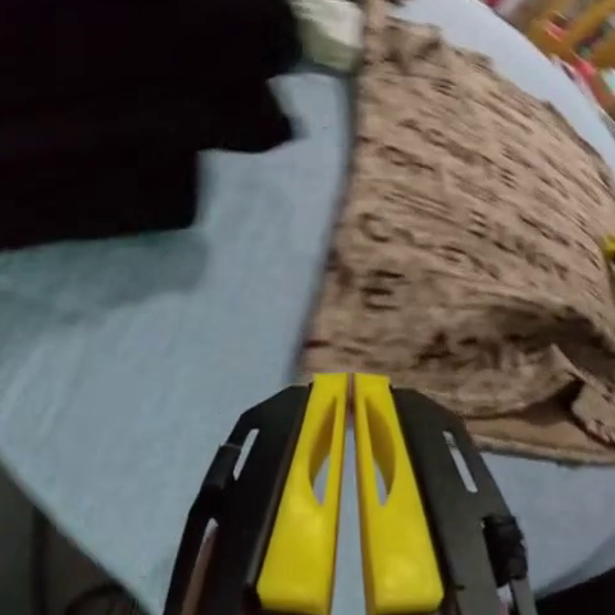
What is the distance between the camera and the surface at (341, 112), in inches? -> about 14.6 inches
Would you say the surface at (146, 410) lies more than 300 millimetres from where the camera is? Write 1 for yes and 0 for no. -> 0
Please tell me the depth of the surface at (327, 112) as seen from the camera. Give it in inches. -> about 14.4 inches
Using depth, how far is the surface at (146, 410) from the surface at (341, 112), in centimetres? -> about 34.4 centimetres
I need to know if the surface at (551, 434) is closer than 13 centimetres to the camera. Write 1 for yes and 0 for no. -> 0
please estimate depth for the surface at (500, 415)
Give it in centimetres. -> about 28.1 centimetres
